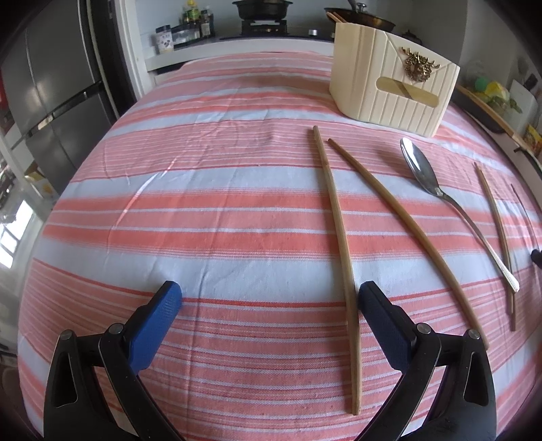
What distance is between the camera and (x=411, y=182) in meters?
0.159

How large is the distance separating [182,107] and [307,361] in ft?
1.017

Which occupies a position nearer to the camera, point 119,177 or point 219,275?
point 219,275

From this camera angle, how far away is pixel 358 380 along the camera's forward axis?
7.7 centimetres

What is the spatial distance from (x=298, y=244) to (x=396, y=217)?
0.081 m

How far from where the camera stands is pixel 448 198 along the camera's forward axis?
0.145 meters

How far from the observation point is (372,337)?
3.59 inches

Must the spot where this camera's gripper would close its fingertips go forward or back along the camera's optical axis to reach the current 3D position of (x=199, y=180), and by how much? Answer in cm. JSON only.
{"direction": "forward", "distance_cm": 2.7}

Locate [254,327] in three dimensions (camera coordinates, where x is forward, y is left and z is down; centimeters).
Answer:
(9.7, 0.7, 5.2)

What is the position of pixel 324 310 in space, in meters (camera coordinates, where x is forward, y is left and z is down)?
(0.102, -0.029, 0.045)

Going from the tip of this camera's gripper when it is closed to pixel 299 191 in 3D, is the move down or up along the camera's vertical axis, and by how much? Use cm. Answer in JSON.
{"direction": "up", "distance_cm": 5.9}

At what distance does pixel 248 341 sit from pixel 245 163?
0.133m

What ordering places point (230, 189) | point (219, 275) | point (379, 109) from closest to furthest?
point (219, 275) → point (230, 189) → point (379, 109)

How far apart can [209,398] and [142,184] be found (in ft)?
0.552

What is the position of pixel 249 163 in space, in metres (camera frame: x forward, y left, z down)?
(0.167, 0.016, -0.050)

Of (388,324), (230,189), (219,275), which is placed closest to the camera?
(388,324)

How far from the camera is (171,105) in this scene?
0.249 metres

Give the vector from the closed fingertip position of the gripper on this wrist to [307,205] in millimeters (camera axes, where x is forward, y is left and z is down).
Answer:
(12, -26, -48)

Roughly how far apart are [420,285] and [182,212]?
17.0 centimetres

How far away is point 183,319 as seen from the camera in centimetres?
9.8

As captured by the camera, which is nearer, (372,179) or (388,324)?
(388,324)

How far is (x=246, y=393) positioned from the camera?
76 mm

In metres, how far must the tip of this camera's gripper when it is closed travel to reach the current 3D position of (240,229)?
0.037

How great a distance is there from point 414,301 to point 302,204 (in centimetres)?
10.0

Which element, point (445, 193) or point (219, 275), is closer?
point (219, 275)

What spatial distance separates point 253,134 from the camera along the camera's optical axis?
0.193 m

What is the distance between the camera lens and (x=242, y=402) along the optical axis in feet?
0.240
